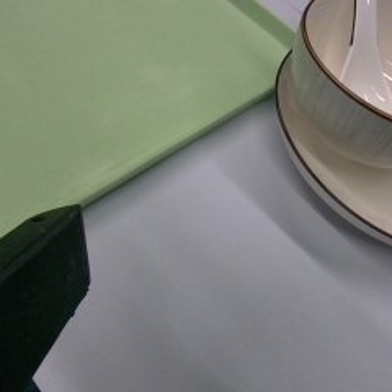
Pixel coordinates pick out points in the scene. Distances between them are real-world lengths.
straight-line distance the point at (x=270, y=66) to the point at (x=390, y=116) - 13.3 cm
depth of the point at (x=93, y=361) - 15.2 cm
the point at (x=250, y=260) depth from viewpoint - 18.3 cm
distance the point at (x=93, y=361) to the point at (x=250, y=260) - 8.5 cm
